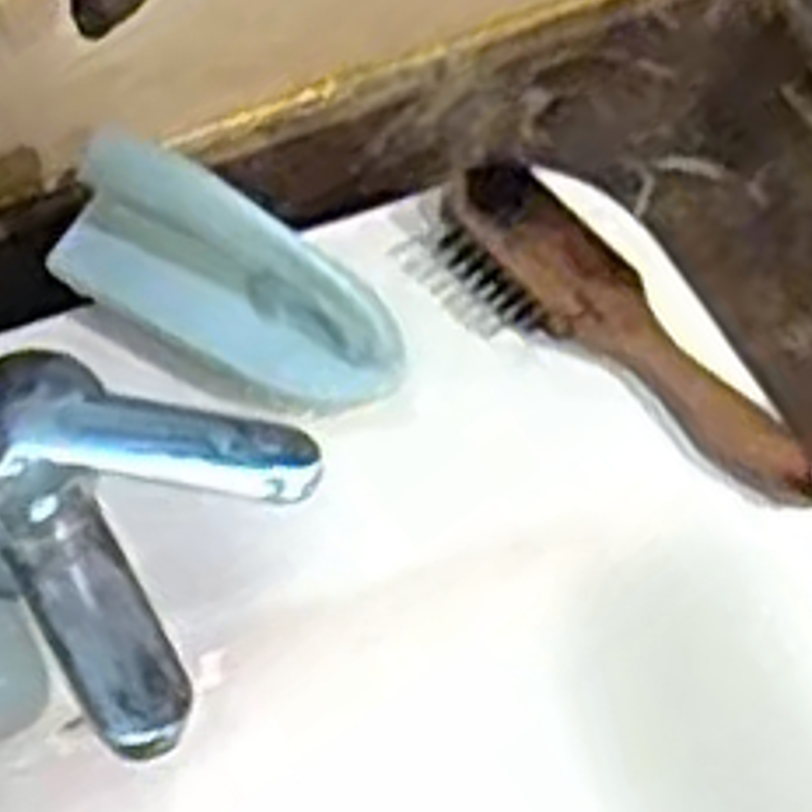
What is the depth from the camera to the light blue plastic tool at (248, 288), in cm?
68.1
